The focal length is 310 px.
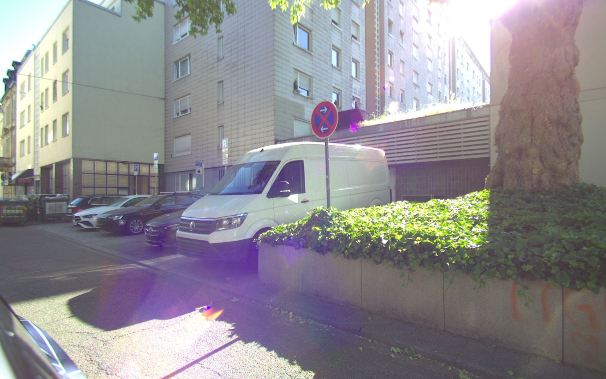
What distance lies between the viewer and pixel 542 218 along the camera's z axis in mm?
3871

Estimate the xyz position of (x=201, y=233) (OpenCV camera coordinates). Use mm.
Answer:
(-1809, 817, 5878)

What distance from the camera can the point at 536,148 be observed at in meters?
5.70

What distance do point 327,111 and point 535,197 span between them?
12.2 feet

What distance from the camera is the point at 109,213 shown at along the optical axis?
1156 centimetres

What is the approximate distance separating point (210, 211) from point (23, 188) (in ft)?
125

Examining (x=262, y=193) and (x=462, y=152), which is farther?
(x=462, y=152)

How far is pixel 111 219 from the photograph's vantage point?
11.3m

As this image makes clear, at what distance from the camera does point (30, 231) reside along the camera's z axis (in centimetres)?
1399

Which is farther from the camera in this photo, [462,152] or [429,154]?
[429,154]

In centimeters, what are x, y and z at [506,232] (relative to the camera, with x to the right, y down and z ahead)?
(235, 48, 355)

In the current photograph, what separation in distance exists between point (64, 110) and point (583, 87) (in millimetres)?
26299

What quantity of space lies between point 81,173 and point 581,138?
24076 millimetres

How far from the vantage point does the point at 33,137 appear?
27.2 metres

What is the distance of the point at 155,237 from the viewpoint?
7.79 m

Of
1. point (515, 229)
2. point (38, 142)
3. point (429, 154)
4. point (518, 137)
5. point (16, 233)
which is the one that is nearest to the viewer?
point (515, 229)

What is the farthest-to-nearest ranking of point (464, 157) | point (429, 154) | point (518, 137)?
1. point (429, 154)
2. point (464, 157)
3. point (518, 137)

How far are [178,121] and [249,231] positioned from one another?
66.0ft

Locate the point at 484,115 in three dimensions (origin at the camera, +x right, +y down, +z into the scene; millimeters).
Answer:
(6240, -2371, 10533)

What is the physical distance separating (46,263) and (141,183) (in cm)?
2199

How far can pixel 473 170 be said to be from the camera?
11450mm

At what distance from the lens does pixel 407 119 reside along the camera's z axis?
12235 millimetres

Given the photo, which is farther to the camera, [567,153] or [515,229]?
[567,153]
